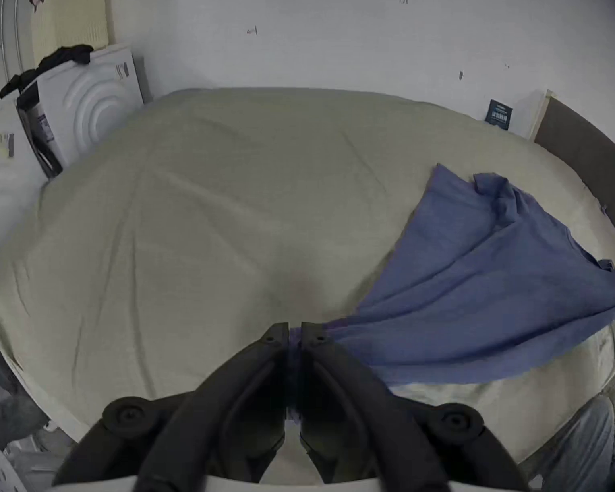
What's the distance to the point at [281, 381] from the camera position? 8.6 cm.
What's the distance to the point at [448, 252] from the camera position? 25.2 cm.
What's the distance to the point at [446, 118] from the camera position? 65.7 cm.
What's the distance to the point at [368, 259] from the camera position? 25.0 cm.
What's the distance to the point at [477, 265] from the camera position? 23.8 cm.
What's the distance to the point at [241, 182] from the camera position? 32.8 cm.
